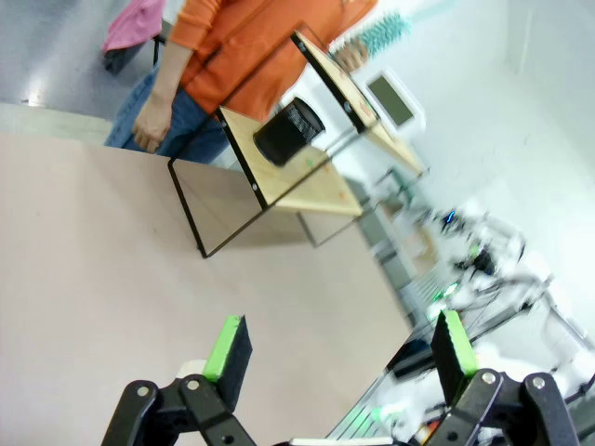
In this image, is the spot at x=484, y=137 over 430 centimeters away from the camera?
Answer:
No
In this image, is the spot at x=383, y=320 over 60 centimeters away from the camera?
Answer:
Yes
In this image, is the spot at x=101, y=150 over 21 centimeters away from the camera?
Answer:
Yes
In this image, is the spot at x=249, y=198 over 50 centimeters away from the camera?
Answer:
Yes
